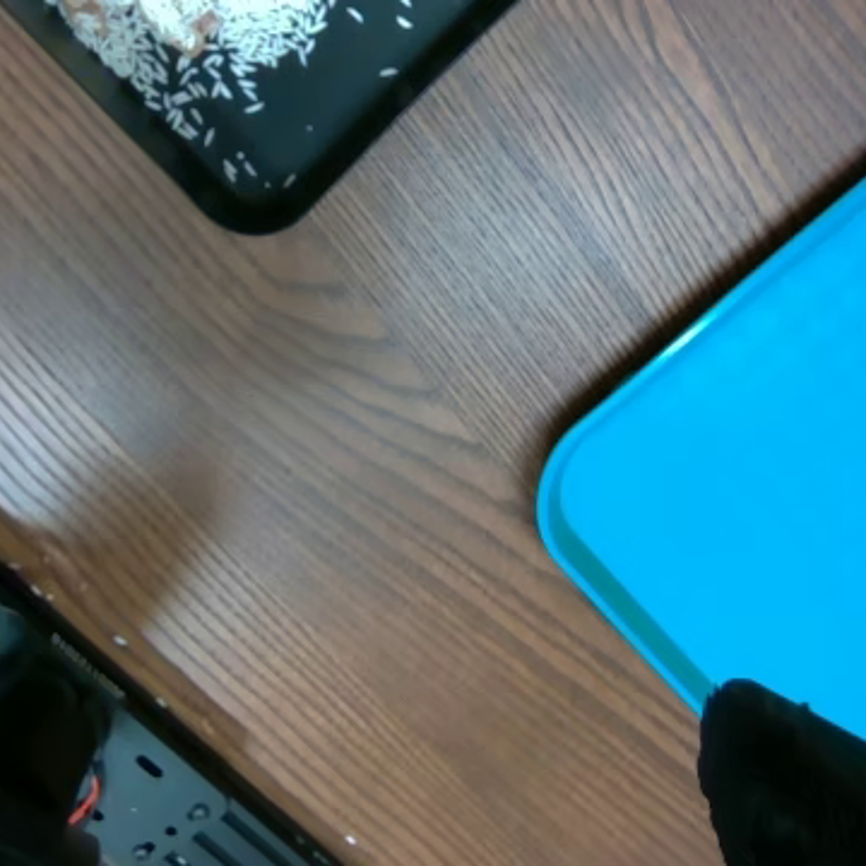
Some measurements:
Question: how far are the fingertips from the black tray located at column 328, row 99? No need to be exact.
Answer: 10 in.

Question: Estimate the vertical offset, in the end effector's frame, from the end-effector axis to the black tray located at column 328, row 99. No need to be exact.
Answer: Up by 2 in.

